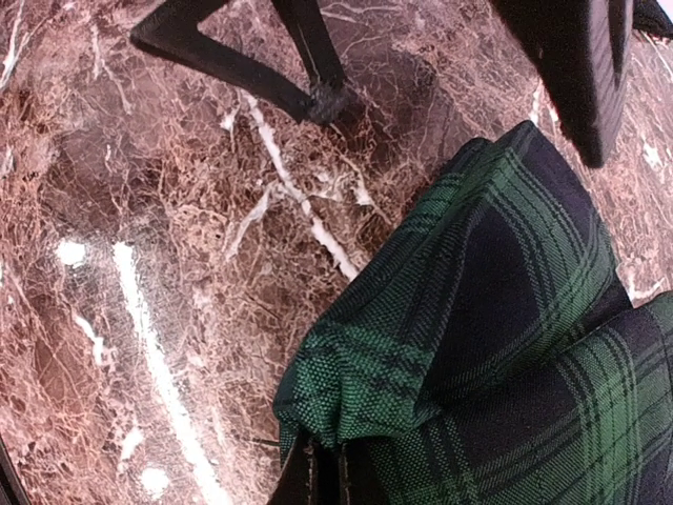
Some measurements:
Prompt: I want to know how far the point at x=535, y=390 is from the skirt located at x=473, y=347. Answer in cm.
Response: 2.7 cm

Prompt: For this image, determine the depth of the point at x=196, y=286. Answer in cm.
Response: 14.3 cm

Prompt: How much distance separates the camera from the skirt located at x=473, y=347, in cm?
Response: 10.1 cm

Prompt: Tell me which of the point at x=127, y=192 and the point at x=515, y=121 sits nearer to the lens.
Response: the point at x=127, y=192

Prompt: What's the distance from my viewpoint to the point at x=264, y=119, in cm?
Response: 15.8 cm

Prompt: I want to know how far the point at x=127, y=192 is from the point at x=264, y=119. Answer in cm.
Response: 7.1 cm

